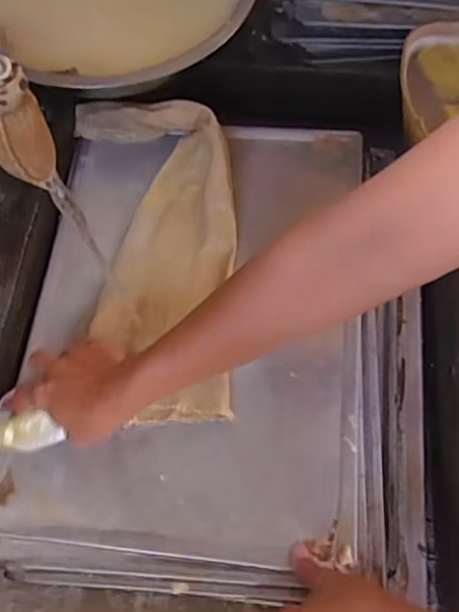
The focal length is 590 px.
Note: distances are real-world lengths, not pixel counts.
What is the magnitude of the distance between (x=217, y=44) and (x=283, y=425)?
38.0 centimetres

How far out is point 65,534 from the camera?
1.789 ft

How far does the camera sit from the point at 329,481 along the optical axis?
1.790 feet

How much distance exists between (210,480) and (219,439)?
0.118ft

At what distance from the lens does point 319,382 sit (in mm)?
573

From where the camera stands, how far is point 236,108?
2.303 ft

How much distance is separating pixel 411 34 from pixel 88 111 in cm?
36.4

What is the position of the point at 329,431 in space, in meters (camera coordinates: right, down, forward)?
(0.093, 0.112, 0.559)

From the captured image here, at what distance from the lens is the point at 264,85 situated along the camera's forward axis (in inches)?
26.51

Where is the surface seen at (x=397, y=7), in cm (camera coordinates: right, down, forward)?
(18.2, -32.6, 59.8)

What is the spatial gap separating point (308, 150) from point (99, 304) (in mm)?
288

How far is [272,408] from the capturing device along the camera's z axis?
57.3 cm

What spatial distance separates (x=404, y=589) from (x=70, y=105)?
596 millimetres

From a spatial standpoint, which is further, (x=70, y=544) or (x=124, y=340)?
(x=124, y=340)

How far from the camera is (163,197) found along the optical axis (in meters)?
0.628

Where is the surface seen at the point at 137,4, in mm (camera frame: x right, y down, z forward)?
(-114, -375, 688)

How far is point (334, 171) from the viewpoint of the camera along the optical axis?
2.138 ft

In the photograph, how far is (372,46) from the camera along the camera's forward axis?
0.617 meters

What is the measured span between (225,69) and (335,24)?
5.33 inches
